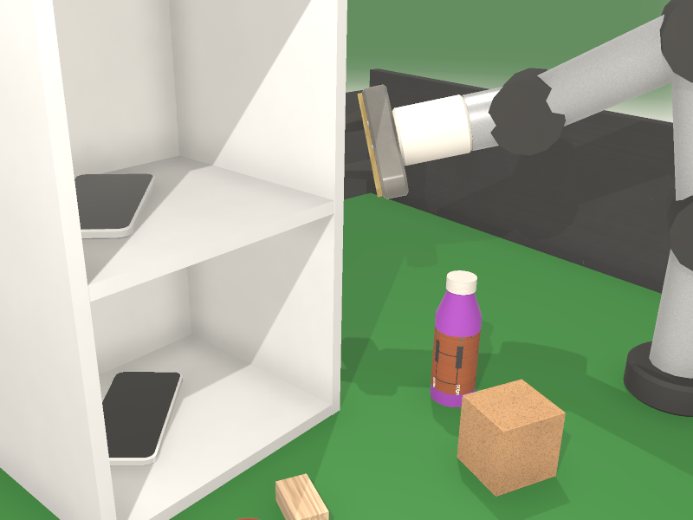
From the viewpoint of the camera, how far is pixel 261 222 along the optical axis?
24.59 inches

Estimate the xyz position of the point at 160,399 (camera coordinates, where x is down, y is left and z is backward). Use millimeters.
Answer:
(138, 184, -753)

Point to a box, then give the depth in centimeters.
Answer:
(509,436), 63.8 centimeters

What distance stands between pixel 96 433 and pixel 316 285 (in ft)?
0.846

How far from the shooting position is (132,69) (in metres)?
0.740

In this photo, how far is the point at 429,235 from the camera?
4.088 feet

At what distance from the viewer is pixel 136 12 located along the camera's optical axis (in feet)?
2.383

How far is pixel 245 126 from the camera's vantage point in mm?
730

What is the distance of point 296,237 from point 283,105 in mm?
125

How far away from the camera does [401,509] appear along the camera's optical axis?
25.31 inches

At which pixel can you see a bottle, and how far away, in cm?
(456,341), 75.6 cm

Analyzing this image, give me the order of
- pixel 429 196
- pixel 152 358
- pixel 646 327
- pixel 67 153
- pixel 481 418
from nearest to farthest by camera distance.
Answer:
pixel 67 153
pixel 481 418
pixel 152 358
pixel 646 327
pixel 429 196

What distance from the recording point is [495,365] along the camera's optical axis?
0.865 metres

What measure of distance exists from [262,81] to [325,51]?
8.4cm

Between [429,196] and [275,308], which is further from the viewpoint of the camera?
[429,196]

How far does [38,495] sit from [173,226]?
257 mm

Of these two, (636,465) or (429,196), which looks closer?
(636,465)

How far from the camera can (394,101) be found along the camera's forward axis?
134.5cm

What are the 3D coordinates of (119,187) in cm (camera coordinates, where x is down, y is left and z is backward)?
(-6.4, 20.2, -67.7)
